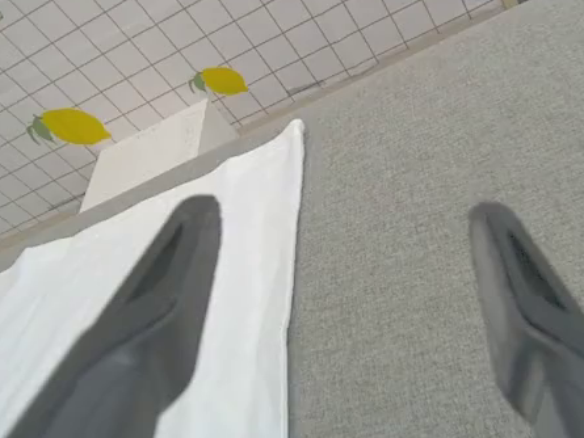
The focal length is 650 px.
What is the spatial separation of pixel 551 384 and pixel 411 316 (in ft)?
0.61

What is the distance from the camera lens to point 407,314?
0.27 m

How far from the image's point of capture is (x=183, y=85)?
3.236 feet

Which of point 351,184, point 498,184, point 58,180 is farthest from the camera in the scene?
point 58,180

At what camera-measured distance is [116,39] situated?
929 millimetres

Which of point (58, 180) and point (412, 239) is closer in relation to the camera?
point (412, 239)

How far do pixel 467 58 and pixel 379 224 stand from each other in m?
0.12

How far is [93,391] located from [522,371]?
0.05m

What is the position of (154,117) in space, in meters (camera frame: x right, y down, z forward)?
(-0.218, -0.163, 1.032)

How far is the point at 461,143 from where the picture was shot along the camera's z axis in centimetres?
31.3

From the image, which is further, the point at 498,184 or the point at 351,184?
the point at 351,184

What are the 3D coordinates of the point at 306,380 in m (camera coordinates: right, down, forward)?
(0.007, 0.067, 0.275)

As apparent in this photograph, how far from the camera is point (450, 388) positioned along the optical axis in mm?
237

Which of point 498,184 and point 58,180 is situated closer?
point 498,184

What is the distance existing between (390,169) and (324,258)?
59mm

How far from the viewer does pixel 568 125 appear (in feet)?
0.93

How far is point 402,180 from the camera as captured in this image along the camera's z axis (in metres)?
0.32

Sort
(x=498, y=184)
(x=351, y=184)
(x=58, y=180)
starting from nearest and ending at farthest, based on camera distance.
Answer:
(x=498, y=184)
(x=351, y=184)
(x=58, y=180)

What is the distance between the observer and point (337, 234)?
0.32 m

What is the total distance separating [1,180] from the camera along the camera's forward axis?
114.1 cm

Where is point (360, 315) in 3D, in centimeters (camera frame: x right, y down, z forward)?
(3.0, 4.1, 28.0)

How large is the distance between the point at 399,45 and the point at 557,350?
2.895 feet

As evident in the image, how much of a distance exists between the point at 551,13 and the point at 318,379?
9.45 inches
